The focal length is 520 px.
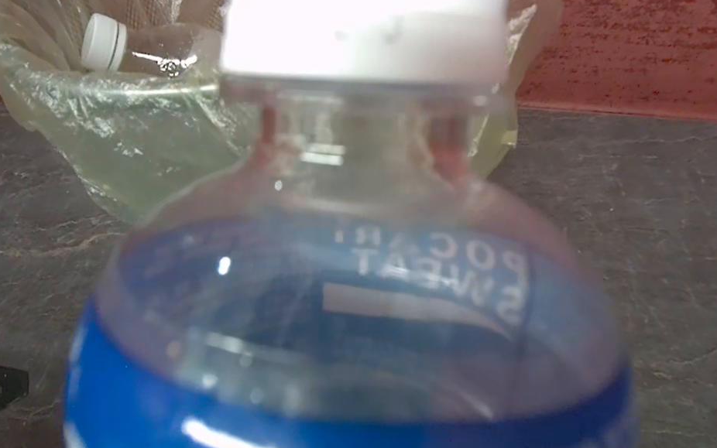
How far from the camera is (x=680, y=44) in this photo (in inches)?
21.34

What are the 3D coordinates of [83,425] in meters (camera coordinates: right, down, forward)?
(-0.025, 0.017, 0.049)

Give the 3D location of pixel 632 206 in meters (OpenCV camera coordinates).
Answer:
(0.258, -0.018, 0.501)

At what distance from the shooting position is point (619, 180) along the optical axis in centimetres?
52.4

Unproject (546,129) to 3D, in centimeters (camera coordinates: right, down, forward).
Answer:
(20.9, -10.1, 58.3)

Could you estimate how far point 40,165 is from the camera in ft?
2.067

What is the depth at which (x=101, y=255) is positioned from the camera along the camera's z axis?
0.524 m

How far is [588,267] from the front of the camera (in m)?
0.461

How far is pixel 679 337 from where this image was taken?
0.415 meters

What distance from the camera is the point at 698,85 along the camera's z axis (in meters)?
0.568

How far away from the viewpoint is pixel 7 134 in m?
0.681

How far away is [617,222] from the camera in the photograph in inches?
19.30
